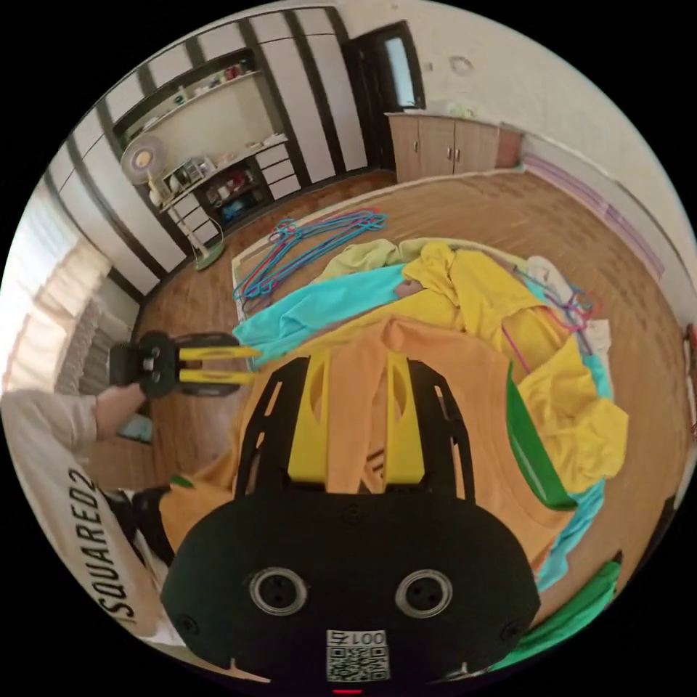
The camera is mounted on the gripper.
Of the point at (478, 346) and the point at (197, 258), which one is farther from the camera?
point at (197, 258)
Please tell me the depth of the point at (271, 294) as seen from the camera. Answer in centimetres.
47.9
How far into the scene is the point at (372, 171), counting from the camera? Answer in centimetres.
211.7
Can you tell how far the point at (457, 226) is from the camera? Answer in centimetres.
49.1
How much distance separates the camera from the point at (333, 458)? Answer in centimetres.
22.0
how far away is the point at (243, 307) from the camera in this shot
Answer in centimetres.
47.2
